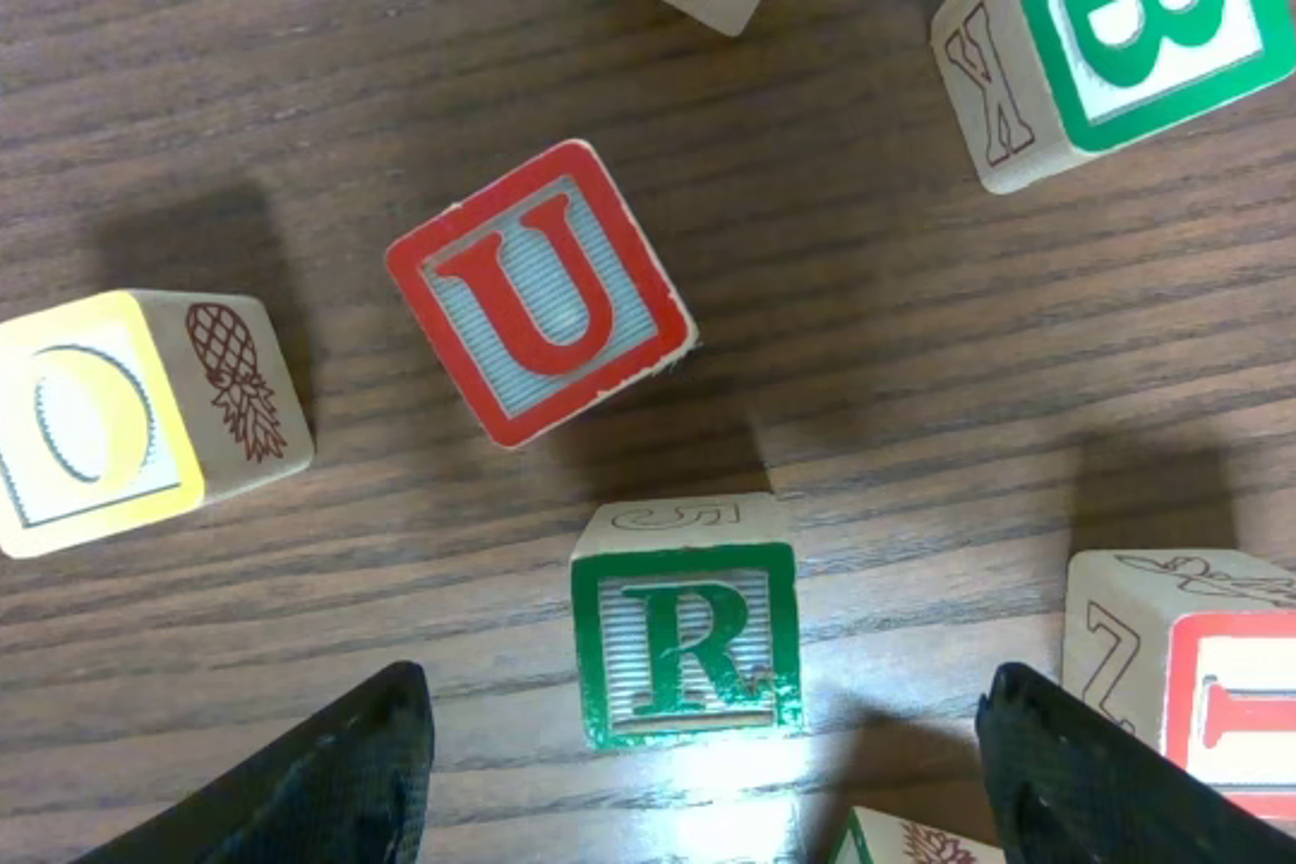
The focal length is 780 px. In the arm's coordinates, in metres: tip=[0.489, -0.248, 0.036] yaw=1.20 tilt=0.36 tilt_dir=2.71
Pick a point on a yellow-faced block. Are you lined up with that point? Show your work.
Yellow-faced block: pixel (121, 404)
Spot straight below the gripper: (690, 681)
Offset right in the picture: about -0.073 m
Offset up in the picture: about 0.036 m
Picture right, in the arm's axes = (cos(yaw), sin(yaw)) = (cos(1.20), sin(1.20)) = (0.362, 0.932)
Picture up, in the arm's axes = (-sin(yaw), cos(yaw)) = (-0.932, 0.362)
Move = offset right * picture right + offset up * picture up = -0.073 * (0.362, 0.932) + 0.036 * (-0.932, 0.362) = (-0.060, -0.055) m
Target = tip + move = (0.489, -0.248) + (-0.060, -0.055) = (0.429, -0.303) m
Distance to move = sqrt((-0.060)^2 + (-0.055)^2) = 0.081 m
Lined up (within 0.02 m)? 0.081 >= 0.02, so no
